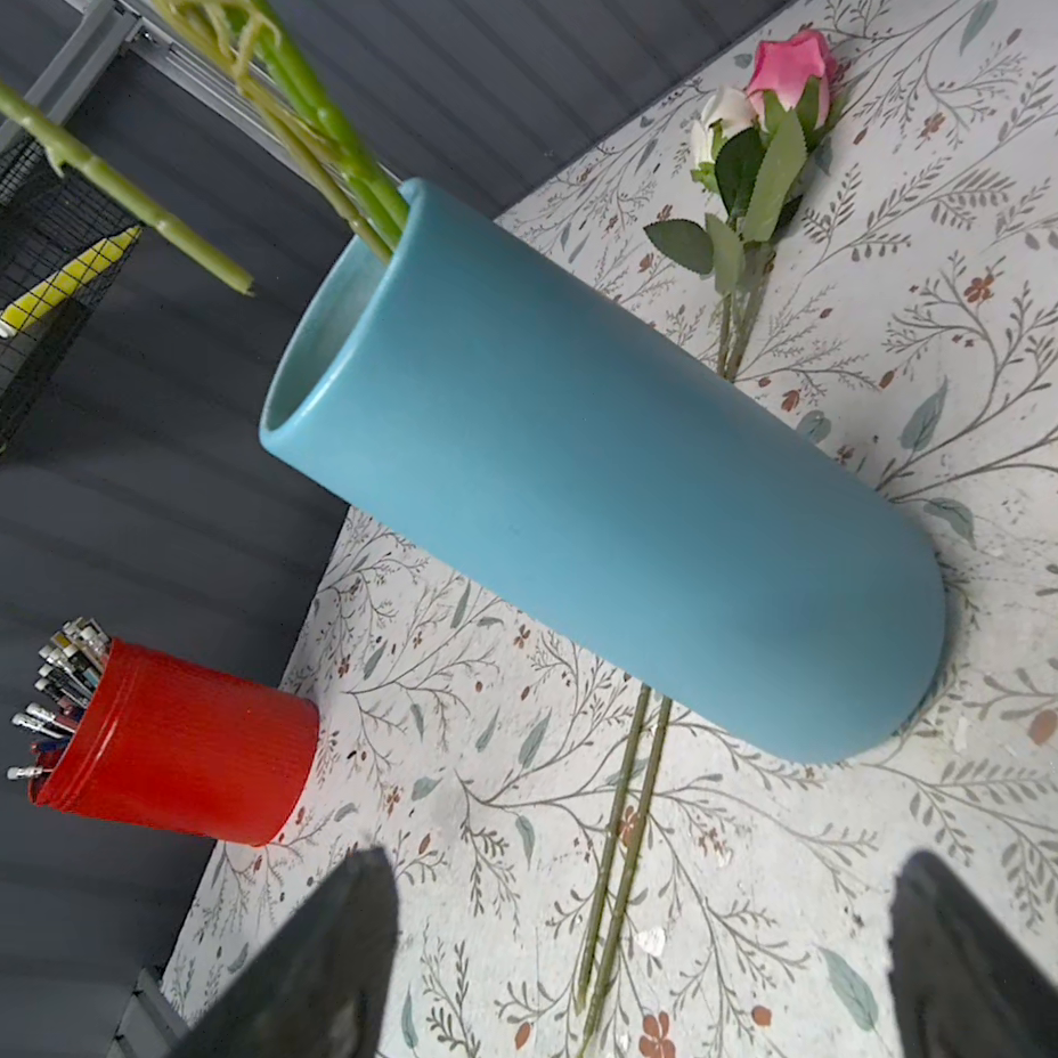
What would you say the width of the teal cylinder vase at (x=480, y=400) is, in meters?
0.08
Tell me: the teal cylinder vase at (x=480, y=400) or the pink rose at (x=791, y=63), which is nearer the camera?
teal cylinder vase
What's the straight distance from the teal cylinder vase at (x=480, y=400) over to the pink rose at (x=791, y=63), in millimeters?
363
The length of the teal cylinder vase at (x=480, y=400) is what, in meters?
0.22
